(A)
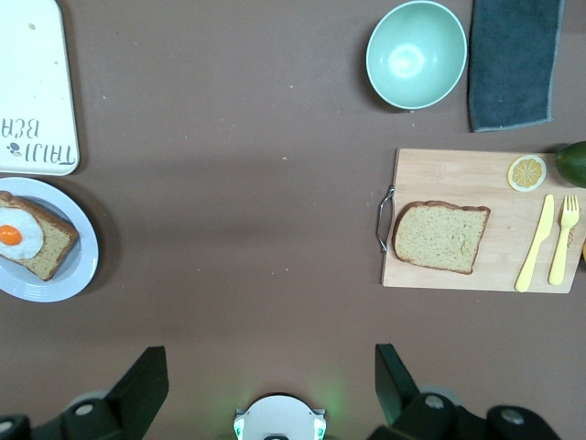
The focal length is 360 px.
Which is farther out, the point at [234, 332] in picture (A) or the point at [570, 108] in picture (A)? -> The point at [234, 332] in picture (A).
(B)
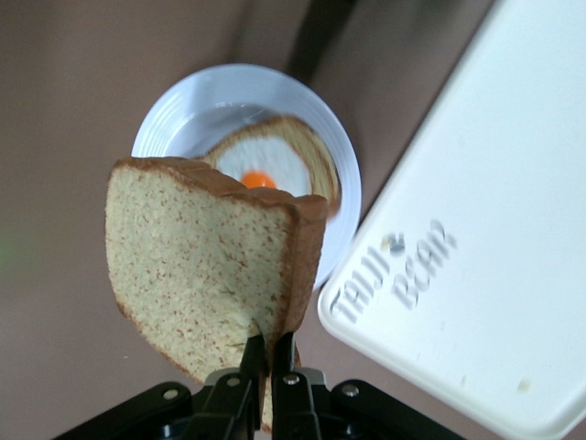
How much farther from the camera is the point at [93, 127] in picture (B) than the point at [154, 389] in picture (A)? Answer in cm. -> 23.1 centimetres.
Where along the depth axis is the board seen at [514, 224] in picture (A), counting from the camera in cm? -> ~58.3 centimetres.
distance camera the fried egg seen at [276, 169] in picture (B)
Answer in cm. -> ~29.0 centimetres.
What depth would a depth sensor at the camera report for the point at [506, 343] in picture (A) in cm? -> ~65.8 centimetres.
